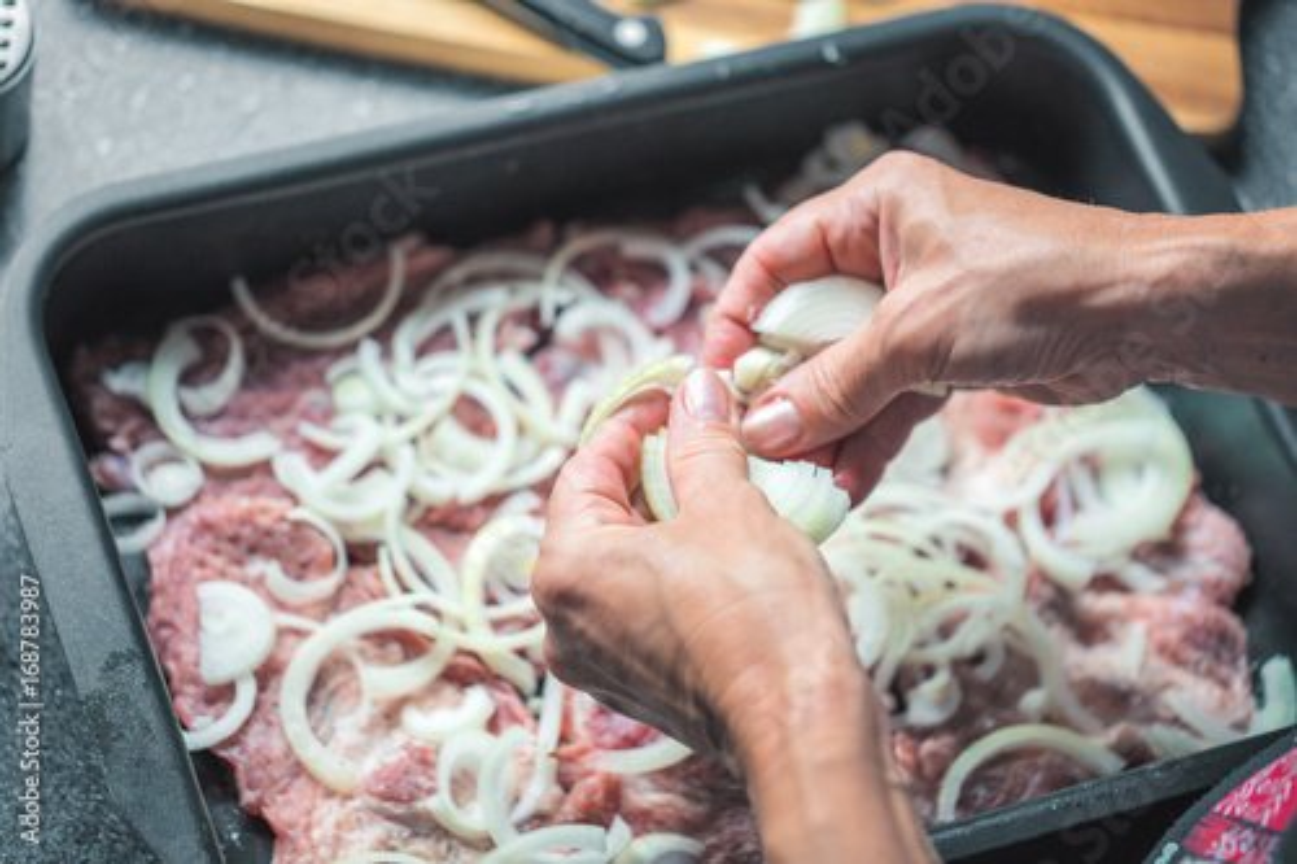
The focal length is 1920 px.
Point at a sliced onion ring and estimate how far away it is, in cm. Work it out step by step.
Position in the image: (232, 631)
Edges: (229, 681), (232, 582)
Size in pixels = sqrt((232 - 229)^2 + (681 - 582)^2) = 99 px
True size: about 3.4 cm
Depth = focal length * true size / size in pixels = 1920 * 3.4 / 99 = 65.9 cm
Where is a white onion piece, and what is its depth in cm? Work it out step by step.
Position in the image: (1018, 743)
Edges: (942, 779), (1119, 756)
Size in pixels = sqrt((1119 - 942)^2 + (779 - 756)^2) = 178 px
True size: about 6.3 cm
Depth = focal length * true size / size in pixels = 1920 * 6.3 / 178 = 68.0 cm
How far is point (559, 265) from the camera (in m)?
0.762
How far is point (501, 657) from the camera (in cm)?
67.6
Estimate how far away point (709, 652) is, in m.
0.521
